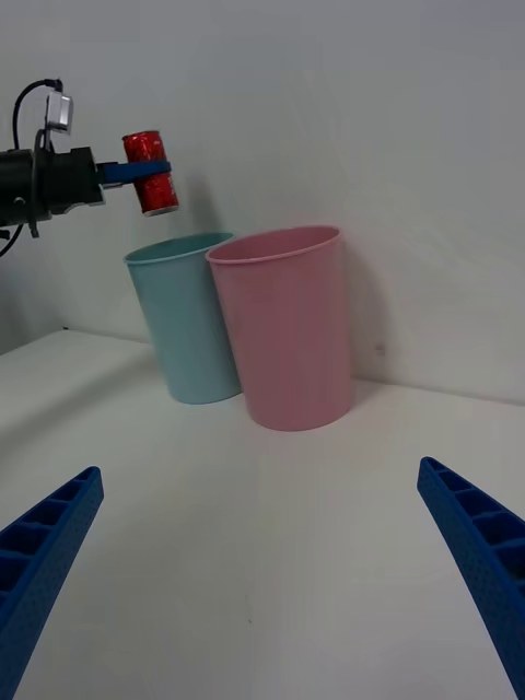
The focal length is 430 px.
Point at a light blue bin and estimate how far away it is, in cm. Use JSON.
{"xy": [185, 319], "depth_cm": 57.2}
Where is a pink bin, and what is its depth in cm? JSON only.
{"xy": [287, 325], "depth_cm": 47.0}
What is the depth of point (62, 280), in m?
1.028
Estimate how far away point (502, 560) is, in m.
0.102
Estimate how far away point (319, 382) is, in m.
0.514
